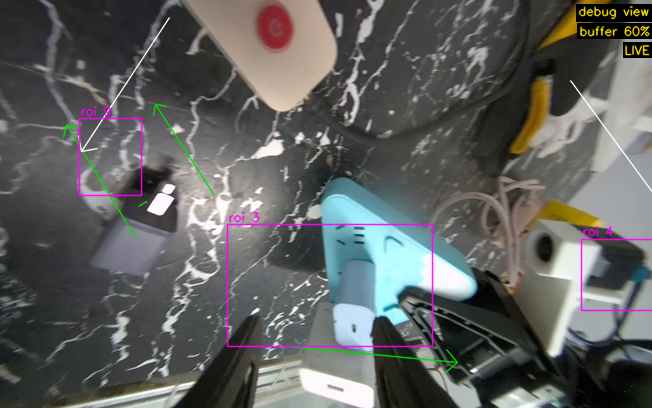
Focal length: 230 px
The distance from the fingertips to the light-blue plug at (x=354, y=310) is 0.058 m.
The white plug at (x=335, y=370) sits 0.086 m from the gripper's fingertips.
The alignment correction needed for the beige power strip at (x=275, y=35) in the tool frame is 0.019 m to the left and 0.103 m up.
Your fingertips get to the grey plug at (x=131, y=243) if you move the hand 0.099 m to the left, 0.015 m up and 0.035 m forward.
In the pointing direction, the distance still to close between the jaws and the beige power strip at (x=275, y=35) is 0.056 m.
